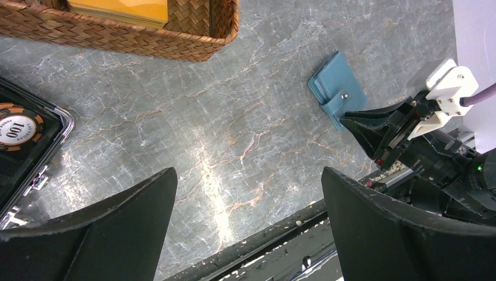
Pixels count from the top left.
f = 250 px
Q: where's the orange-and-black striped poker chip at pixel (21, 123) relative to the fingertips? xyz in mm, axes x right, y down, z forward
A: (-188, -33, 57)
